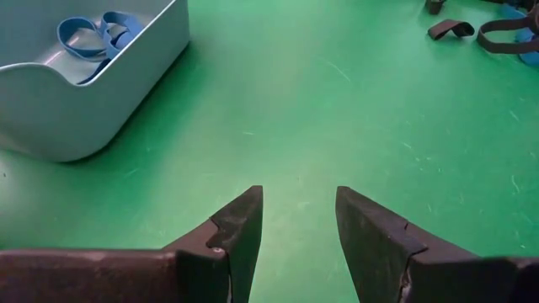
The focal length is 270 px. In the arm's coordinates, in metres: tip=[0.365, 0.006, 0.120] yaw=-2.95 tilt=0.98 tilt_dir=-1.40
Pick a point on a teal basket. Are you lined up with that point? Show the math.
Teal basket: at (62, 117)
Going straight down, the gripper lands at: (280, 274)
Error right in the image ≈ -0.173 m
Error up in the image ≈ 0.100 m
Image right, in the arm's axes = (cos(yaw), sin(yaw)) = (cos(-2.95), sin(-2.95)) = (-0.982, -0.190)
Image up, in the arm's axes = (-sin(yaw), cos(yaw)) = (0.190, -0.982)
Move = error right * image right + error up * image up = -0.173 * (-0.982, -0.190) + 0.100 * (0.190, -0.982) = (0.189, -0.065) m
New position = tip + move = (0.365, 0.006) + (0.189, -0.065) = (0.554, -0.059) m
Distance to move = sqrt(0.189^2 + (-0.065)^2) = 0.200 m
Lined up (within 0.02 m)? 0.200 >= 0.02, so no
